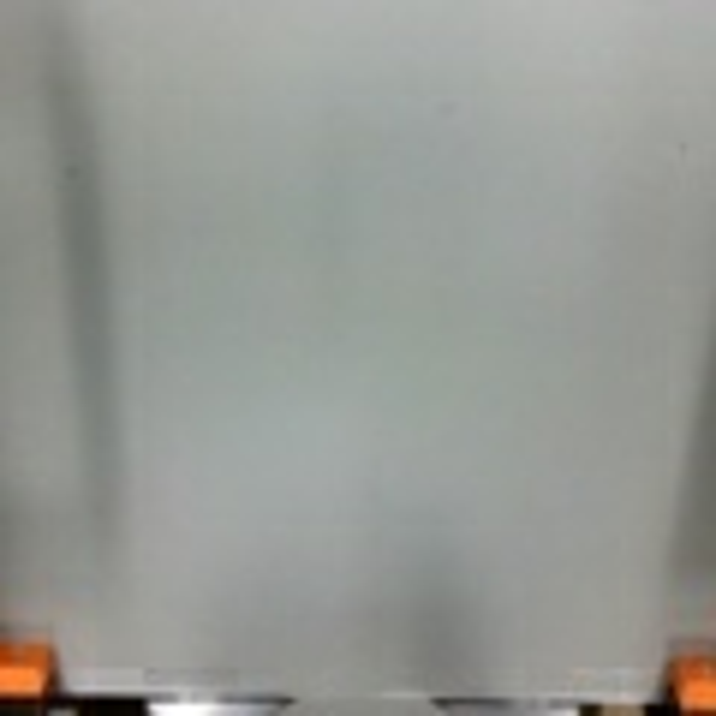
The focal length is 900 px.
**Question:** Between the point at (432, 653) and the point at (128, 695), how far is it?
Options: 6.6 cm | 13.4 cm
**Answer:** 13.4 cm

**Question:** Which has the larger distance to the camera, the point at (683, 128) or the point at (74, 462)?
Options: the point at (74, 462) | the point at (683, 128)
**Answer:** the point at (74, 462)

**Question:** Can you tell me whether the point at (128, 695) or the point at (110, 211) is closer to the camera?
Options: the point at (128, 695) | the point at (110, 211)
**Answer:** the point at (110, 211)

**Question:** Where along the depth axis is the point at (432, 653), counting from the camera?
Options: 54.8 cm | 39.1 cm | 27.9 cm
**Answer:** 39.1 cm

**Question:** Let me know the depth of the point at (80, 534).
Options: 18.6 cm | 36.1 cm | 70.1 cm | 9.6 cm
**Answer:** 36.1 cm

**Question:** distance from the point at (289, 289) to the point at (683, 128)?
Options: 14.4 cm | 29.3 cm | 59.9 cm
**Answer:** 14.4 cm

**Question:** From the camera, how far is the point at (289, 289)?
Options: 48.6 cm | 109.5 cm | 73.0 cm | 32.4 cm
**Answer:** 32.4 cm

**Question:** I need the actual distance from the point at (74, 462) to the point at (110, 211), not the on-screen one.
Options: 9.9 cm | 21.3 cm | 45.7 cm | 98.2 cm
**Answer:** 9.9 cm

